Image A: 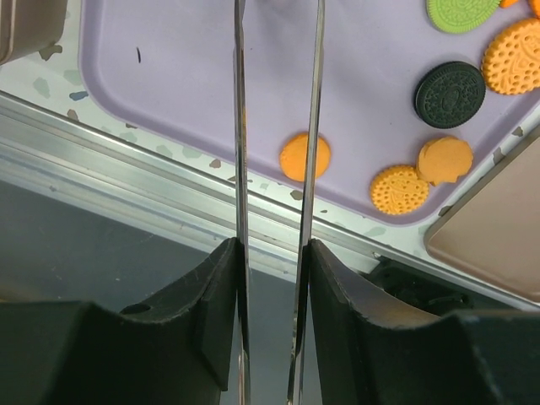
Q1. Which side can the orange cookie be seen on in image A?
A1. Right.

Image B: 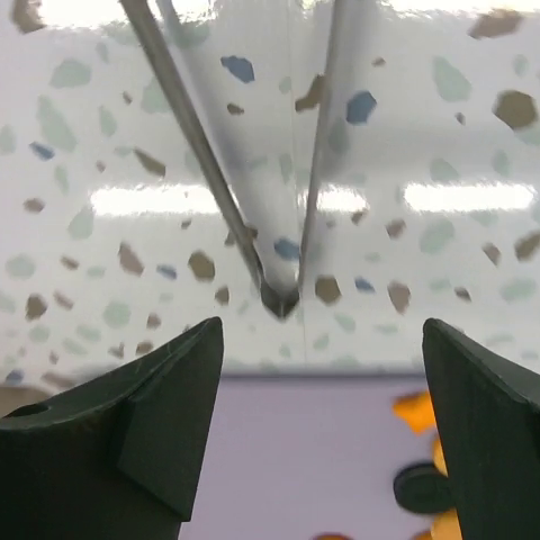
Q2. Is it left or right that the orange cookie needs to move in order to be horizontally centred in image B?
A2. Left.

